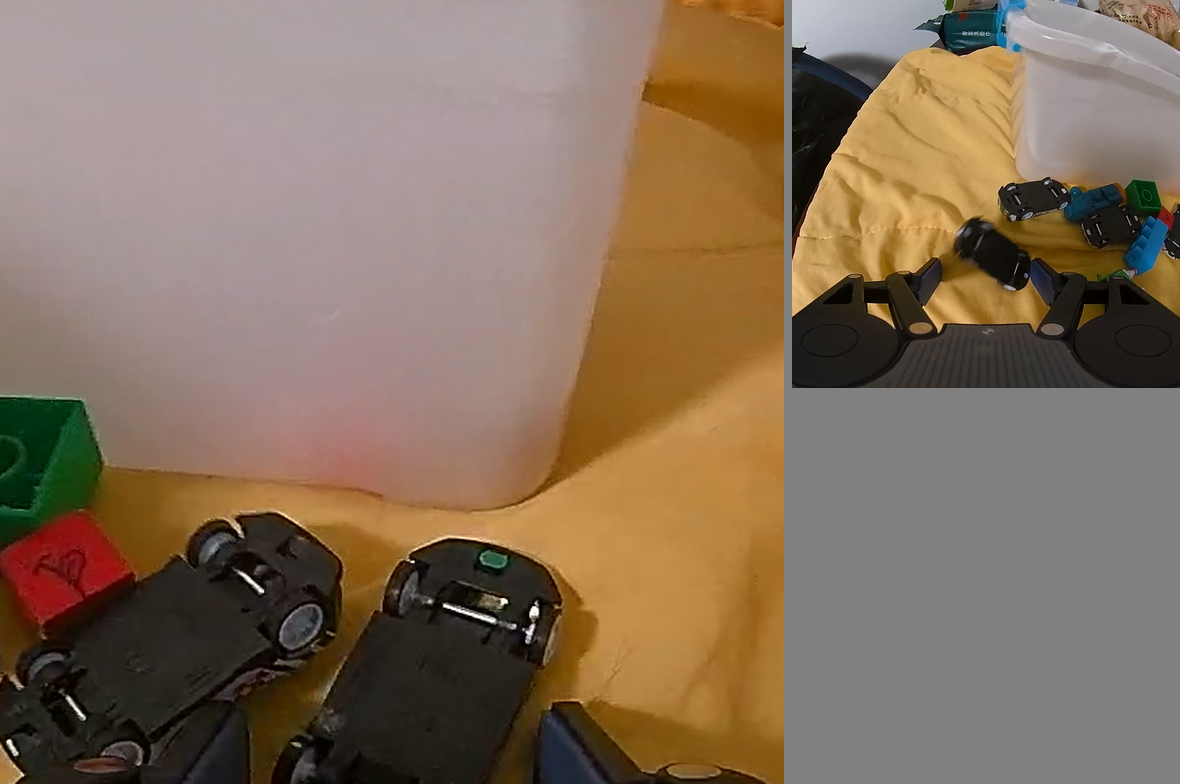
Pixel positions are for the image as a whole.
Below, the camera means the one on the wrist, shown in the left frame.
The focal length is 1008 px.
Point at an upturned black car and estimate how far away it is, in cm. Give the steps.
Position in the image: (414, 702)
Opposite edges: (338, 669), (501, 753)
Size in pixels = √((501 − 338)² + (753 − 669)²) = 183 px
Actual size ≈ 2.9 cm
Distance = focal length × actual size / size in pixels = 1008 × 2.9 / 183 = 16.0 cm
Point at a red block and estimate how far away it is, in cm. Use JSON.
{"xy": [64, 574], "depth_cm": 17.4}
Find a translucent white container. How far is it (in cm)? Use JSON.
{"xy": [85, 151], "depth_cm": 15.6}
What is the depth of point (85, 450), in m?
0.199
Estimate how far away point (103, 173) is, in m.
0.159
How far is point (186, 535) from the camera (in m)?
0.203
